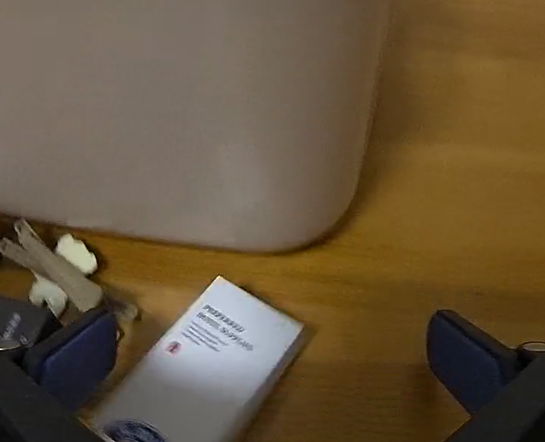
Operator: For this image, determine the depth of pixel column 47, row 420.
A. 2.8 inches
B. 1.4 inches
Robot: A
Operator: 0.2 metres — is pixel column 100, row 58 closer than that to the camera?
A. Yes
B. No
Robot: A
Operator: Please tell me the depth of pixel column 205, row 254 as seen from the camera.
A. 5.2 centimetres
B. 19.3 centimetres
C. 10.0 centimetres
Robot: B
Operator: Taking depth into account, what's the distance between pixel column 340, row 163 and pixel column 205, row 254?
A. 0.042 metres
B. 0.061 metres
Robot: B
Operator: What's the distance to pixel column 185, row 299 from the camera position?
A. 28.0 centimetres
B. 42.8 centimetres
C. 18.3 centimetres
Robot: C
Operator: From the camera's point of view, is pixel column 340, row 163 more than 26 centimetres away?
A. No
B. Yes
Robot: A
